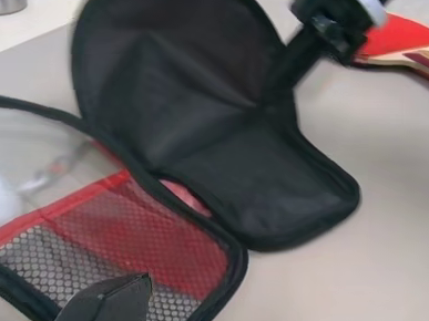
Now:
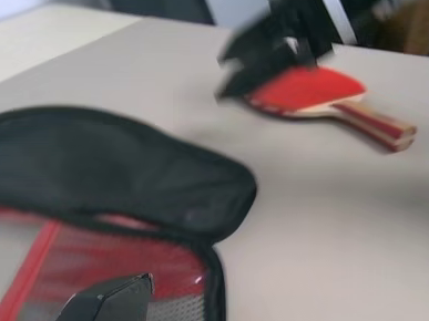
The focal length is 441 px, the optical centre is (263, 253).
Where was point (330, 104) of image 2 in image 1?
[404, 53]
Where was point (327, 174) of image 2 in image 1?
[395, 121]
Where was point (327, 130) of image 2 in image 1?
[398, 79]
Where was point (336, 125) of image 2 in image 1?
[408, 75]
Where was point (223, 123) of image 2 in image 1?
hidden
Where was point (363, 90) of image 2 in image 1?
out of view
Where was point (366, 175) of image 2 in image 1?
out of view
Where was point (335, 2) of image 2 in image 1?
out of view
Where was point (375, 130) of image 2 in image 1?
out of view
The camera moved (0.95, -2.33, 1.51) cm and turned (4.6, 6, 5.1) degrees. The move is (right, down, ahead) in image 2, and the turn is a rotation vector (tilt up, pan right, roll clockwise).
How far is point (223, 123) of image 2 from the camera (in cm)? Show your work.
Match in image 1: hidden, so can't triangulate
Depth ≈ 45.6 cm
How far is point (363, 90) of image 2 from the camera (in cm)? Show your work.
Match in image 1: out of view, so can't triangulate
Depth ≈ 51.5 cm
